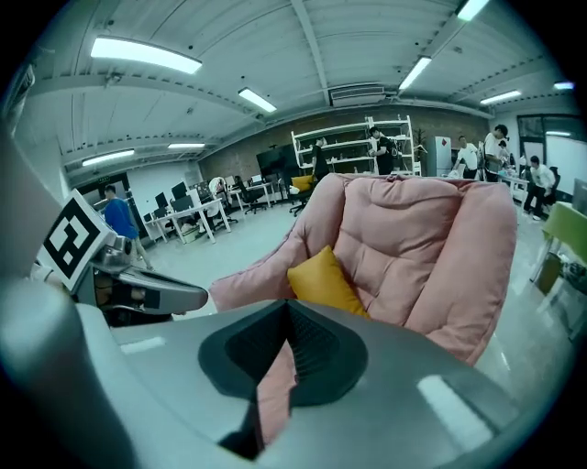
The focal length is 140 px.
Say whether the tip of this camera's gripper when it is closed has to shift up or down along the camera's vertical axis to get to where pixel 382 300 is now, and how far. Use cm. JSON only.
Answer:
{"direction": "down", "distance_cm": 14.5}

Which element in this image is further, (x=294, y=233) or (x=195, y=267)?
(x=195, y=267)

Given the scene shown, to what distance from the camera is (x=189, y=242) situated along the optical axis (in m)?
2.86

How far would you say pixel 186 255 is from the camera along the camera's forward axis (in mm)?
2242

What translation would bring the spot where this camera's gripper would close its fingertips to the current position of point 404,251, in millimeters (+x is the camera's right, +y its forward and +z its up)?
(317, 209, 1)

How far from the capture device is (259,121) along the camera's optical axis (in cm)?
330.8

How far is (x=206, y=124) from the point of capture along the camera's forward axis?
2877mm

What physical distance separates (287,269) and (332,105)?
4.60 m

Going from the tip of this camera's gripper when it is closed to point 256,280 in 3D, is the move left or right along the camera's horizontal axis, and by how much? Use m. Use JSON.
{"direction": "left", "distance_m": 0.113}

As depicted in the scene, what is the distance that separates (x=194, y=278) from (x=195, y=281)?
0.07 meters

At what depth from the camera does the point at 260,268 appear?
0.50m

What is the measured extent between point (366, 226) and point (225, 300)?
540mm

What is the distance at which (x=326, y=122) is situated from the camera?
328.7cm

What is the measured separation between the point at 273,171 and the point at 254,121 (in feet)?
5.97

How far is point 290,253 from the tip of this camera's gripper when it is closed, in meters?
0.42

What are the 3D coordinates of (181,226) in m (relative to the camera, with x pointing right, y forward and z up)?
(-2.704, 2.914, 0.142)

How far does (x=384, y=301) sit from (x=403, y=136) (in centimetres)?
421.0

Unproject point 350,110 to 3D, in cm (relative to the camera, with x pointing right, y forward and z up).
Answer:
(168.5, 294.9, 342.1)

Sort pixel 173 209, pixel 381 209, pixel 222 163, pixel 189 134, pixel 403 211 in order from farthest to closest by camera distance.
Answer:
pixel 222 163 → pixel 189 134 → pixel 173 209 → pixel 381 209 → pixel 403 211

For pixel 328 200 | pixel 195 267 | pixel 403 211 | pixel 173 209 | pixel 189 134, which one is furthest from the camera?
pixel 189 134

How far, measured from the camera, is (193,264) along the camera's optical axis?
1878 mm

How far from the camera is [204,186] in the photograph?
227.7 centimetres

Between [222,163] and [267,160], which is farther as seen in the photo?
[222,163]

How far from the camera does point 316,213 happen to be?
528 millimetres

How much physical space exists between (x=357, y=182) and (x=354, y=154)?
12.054 ft

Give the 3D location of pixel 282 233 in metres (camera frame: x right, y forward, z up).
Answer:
(-0.142, 2.294, -0.011)

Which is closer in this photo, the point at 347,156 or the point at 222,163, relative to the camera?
the point at 347,156
